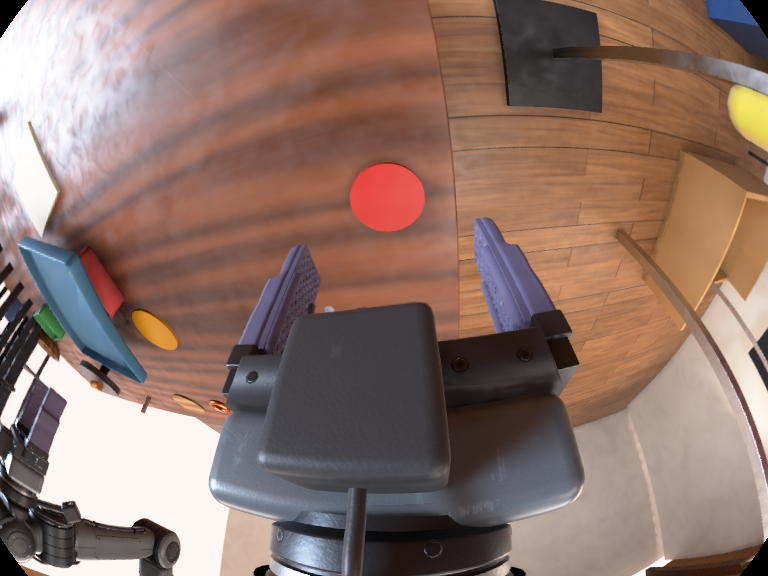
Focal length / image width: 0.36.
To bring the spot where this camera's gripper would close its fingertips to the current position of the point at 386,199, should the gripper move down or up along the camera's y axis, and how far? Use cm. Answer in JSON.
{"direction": "up", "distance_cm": 4.9}

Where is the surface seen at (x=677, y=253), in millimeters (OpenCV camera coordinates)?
(1670, -196, 919)

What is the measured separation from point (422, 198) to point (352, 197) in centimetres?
5.6

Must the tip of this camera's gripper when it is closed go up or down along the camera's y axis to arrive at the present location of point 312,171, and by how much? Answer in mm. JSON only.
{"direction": "up", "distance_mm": 71}

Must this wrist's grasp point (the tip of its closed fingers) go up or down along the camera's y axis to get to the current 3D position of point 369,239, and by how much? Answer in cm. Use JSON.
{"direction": "up", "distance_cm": 2.2}

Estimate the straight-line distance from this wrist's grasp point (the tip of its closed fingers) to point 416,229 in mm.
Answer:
88

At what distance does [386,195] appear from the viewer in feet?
0.692

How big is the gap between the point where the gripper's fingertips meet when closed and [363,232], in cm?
9.0

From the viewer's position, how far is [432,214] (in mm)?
226

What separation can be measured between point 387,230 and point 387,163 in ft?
0.193

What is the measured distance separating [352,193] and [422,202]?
57 mm

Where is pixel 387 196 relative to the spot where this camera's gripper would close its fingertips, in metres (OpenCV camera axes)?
(-0.002, -0.051, 0.055)

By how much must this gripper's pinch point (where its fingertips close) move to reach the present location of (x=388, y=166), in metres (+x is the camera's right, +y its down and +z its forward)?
(-0.001, -0.070, 0.038)

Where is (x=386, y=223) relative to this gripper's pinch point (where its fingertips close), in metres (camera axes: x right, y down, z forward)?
(-0.003, -0.033, 0.071)

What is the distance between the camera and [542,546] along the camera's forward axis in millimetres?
2079

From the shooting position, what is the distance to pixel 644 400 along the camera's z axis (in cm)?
256.9

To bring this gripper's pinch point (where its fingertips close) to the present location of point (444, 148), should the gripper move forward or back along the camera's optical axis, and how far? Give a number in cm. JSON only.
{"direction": "forward", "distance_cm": 3.1}

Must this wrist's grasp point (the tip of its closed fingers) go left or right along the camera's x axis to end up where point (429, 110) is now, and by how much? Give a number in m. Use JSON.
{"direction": "right", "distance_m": 0.028}

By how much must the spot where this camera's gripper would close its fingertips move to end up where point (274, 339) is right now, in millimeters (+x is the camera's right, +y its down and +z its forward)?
(-48, 42, -54)

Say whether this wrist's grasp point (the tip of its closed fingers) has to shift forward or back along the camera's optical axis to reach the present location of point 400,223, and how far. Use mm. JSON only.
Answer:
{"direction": "forward", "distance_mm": 71}
